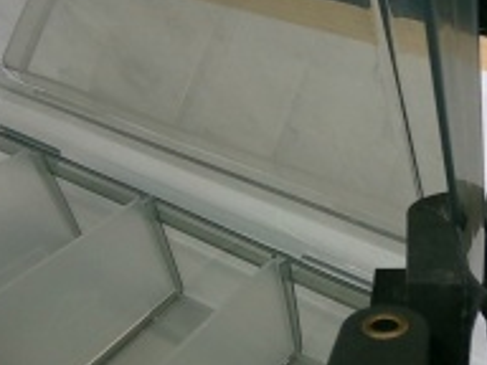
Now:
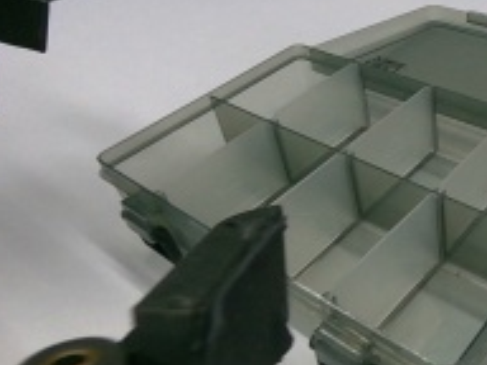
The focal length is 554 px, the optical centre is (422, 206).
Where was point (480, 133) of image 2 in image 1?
[238, 273]
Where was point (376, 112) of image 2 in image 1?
[89, 222]
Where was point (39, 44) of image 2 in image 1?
out of view
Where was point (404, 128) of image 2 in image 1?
[92, 272]
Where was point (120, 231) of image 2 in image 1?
out of view
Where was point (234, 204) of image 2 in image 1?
out of view
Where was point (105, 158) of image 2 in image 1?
out of view
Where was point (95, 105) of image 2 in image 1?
out of view
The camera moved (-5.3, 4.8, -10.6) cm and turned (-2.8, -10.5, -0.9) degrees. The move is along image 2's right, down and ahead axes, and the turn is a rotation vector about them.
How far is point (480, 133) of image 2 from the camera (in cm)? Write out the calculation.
In image 1: (238, 273)
Lens distortion: small
Corrected for the turn = (238, 273) rotated by (2.8, 10.5, 0.9) degrees = (345, 241)
Disparity in x = 345 − 480 = -135 px
Pixels from centre = 345 − 422 = -77 px
Depth = (focal length × move right − pixels from centre × move ahead) ÷ disparity = (554 × (-5.3) − (-77) × (-10.6)) ÷ (-135) = (-2936.2 − 816.2) ÷ (-135) = -3752.4 ÷ (-135) = 27.8 cm
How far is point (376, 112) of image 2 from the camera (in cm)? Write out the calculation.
In image 1: (89, 222)
Lens distortion: small
Corrected for the turn = (89, 222) rotated by (2.8, 10.5, 0.9) degrees = (215, 191)
Disparity in x = 215 − 376 = -161 px
Pixels from centre = 215 − 422 = -207 px
Depth = (focal length × move right − pixels from centre × move ahead) ÷ disparity = (554 × (-5.3) − (-207) × (-10.6)) ÷ (-161) = (-2936.2 − 2194.2) ÷ (-161) = -5130.4 ÷ (-161) = 31.9 cm
